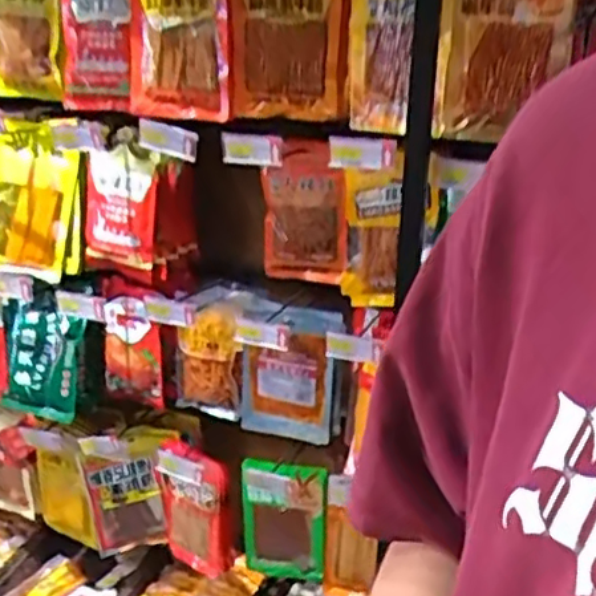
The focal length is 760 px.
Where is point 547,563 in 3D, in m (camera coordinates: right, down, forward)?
(0.087, 0.092, 0.258)

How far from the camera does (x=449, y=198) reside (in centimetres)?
117.5

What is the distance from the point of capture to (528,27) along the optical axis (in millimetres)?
1051

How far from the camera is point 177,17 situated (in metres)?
1.225

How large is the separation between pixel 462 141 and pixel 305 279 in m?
0.418

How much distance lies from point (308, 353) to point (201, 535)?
0.514 metres

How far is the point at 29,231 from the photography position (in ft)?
4.895

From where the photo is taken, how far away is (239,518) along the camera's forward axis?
1572 mm

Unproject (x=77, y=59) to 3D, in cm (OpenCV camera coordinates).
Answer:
(-36.6, -39.8, 131.7)

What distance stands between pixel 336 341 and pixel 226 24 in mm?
529

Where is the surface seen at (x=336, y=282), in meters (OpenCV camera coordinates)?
(0.071, -0.029, 1.406)

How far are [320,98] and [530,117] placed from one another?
1.002m

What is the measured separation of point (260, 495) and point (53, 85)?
83.7 cm

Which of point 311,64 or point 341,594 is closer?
point 311,64

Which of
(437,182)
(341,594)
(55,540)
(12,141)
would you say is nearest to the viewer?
(437,182)

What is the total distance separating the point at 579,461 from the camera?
0.249 metres

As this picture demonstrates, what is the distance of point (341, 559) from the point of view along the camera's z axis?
1506mm

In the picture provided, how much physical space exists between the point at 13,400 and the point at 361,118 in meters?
0.869

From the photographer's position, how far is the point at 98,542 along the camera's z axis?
5.268 ft

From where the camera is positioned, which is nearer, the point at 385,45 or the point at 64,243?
the point at 385,45

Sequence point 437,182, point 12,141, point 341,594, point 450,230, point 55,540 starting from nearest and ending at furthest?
point 450,230
point 437,182
point 12,141
point 341,594
point 55,540

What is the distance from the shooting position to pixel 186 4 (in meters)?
1.214

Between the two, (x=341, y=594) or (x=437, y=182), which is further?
(x=341, y=594)
